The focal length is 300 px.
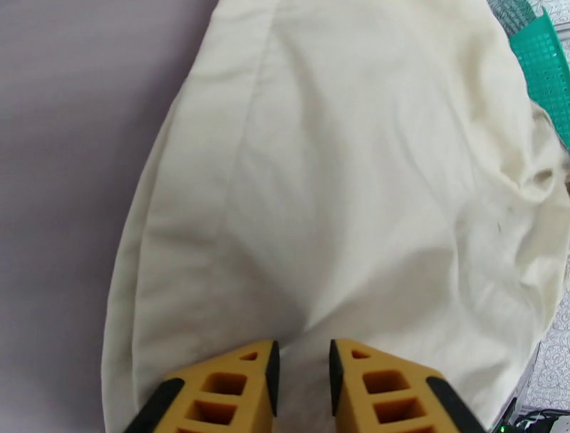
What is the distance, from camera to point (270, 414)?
0.228ft

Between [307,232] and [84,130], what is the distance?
3.04 inches

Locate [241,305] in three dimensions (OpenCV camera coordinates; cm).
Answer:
(-1.6, 2.8, 8.6)

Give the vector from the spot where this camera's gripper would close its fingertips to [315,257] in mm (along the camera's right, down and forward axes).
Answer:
(4, -33, 9)

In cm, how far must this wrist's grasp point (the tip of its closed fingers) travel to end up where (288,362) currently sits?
0.5

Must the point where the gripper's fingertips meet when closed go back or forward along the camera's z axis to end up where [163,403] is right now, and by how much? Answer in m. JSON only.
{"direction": "back", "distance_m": 0.040}

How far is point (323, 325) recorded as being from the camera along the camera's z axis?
98mm

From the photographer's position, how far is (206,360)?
7.8 centimetres

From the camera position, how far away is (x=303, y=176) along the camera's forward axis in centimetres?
9.9

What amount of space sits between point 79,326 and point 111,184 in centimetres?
4.2

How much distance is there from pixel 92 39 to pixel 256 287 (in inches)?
3.81

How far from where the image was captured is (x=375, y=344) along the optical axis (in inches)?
4.16

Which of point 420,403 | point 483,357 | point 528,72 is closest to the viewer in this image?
point 420,403

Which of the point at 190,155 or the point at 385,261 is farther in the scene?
the point at 385,261

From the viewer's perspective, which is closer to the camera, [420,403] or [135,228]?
[420,403]

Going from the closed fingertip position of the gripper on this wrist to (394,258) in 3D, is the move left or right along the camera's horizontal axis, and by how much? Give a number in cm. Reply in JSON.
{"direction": "right", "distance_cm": 3.8}

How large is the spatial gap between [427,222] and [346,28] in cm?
9.7

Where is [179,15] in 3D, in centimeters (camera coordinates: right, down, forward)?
(-4.0, -6.8, 8.1)

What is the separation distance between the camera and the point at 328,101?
0.349 ft

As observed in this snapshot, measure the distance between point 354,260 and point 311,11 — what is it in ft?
0.345

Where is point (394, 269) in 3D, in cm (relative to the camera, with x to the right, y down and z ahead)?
(4.0, 2.3, 11.5)

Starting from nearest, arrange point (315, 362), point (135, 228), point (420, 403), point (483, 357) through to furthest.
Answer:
1. point (420, 403)
2. point (135, 228)
3. point (315, 362)
4. point (483, 357)

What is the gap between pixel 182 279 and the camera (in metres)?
0.077

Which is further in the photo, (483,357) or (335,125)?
(483,357)

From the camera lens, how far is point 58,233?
0.061m

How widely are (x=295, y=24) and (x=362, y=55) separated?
0.035 meters

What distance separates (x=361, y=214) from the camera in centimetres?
10.9
